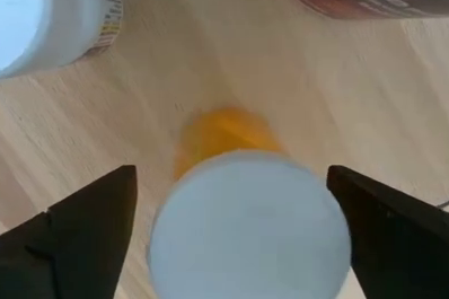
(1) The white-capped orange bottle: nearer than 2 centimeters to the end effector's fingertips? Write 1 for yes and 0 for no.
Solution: 0
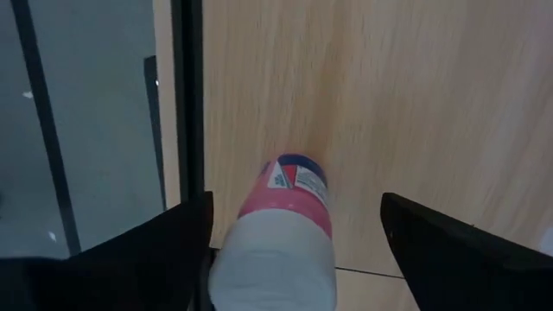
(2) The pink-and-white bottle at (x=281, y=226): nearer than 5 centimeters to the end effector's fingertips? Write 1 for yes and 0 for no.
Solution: 1
